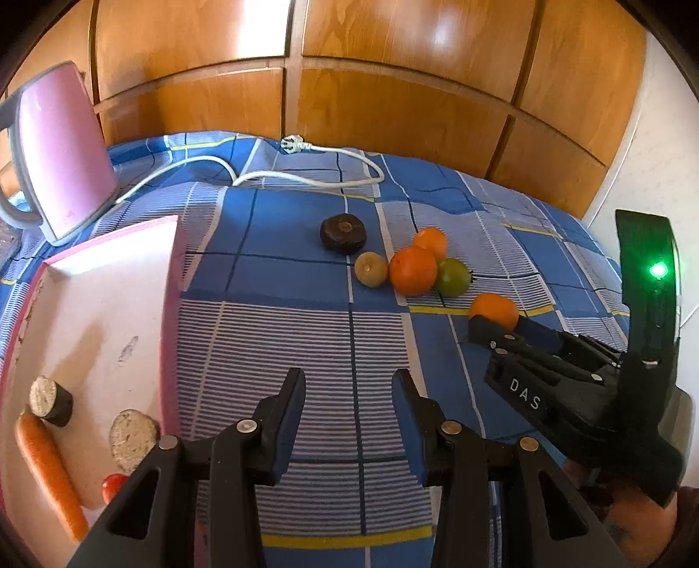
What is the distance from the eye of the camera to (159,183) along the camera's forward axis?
270 millimetres

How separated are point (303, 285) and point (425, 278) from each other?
9.1 cm

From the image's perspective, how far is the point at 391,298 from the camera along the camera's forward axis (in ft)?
0.67

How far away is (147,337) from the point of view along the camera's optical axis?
14.5cm

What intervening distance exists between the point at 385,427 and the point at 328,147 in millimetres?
412

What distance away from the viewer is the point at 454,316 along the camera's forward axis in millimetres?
200

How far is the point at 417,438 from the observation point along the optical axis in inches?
2.82

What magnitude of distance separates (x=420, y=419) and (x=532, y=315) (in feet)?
0.68

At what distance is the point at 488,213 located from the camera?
0.30 meters

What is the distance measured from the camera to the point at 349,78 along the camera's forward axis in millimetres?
294

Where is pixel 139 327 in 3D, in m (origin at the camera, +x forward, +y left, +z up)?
(0.148, 0.147, -0.016)

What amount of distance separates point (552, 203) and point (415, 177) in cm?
41.3

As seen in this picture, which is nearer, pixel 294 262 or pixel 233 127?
pixel 294 262

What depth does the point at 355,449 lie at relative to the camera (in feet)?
0.42

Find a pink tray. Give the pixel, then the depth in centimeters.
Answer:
(168, 315), 13.5 centimeters

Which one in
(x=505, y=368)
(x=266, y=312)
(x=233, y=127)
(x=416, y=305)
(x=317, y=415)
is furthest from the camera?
(x=233, y=127)

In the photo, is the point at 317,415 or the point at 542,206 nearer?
the point at 317,415

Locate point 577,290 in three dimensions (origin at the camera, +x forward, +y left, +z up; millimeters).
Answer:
(256, -304, 18)
